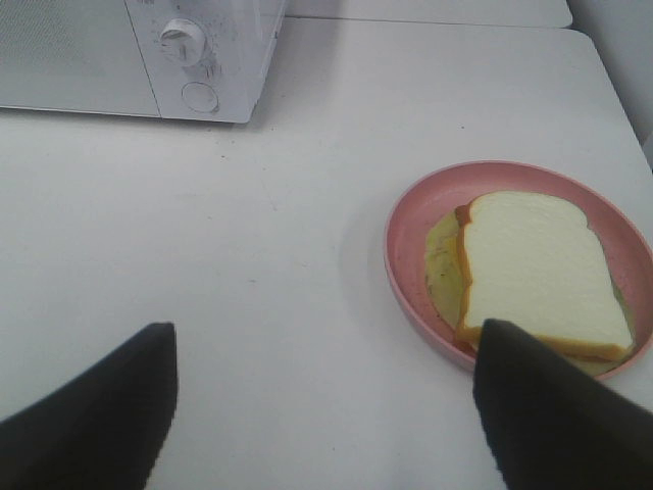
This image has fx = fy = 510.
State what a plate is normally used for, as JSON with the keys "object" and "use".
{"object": "plate", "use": "holding or serving food"}
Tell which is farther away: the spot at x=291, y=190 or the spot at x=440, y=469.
spot at x=291, y=190
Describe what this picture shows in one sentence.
A sandwich made with white bread sits on a pink plate on a white surface, with part of a grey appliance with a knob behind it and dark gripper fingers at the bottom edge.
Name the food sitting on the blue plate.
The plate is pink; it holds a sandwich.
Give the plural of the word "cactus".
Cacti or cactuses
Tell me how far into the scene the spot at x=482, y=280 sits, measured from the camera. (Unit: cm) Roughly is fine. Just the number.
36
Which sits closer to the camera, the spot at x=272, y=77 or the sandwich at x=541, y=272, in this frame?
sandwich at x=541, y=272
